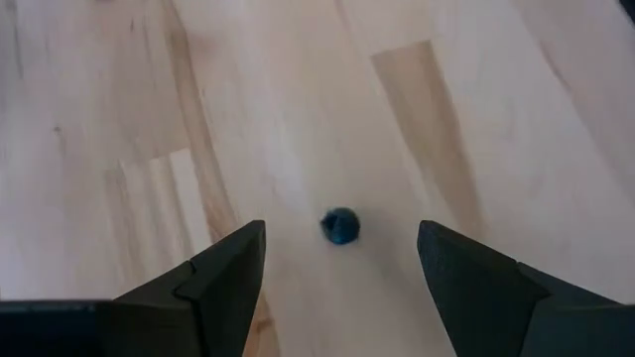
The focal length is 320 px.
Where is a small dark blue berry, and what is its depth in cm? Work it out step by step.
Pixel: (340, 221)
Endpoints: (332, 209), (349, 242)
Size in pixels = √((349 − 332)² + (242 − 209)²) = 37 px
True size ≈ 1.6 cm
Distance = focal length × true size / size in pixels = 320 × 1.6 / 37 = 13.8 cm
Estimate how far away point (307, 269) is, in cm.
14.1
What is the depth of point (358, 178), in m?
0.15
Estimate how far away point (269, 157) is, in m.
0.15
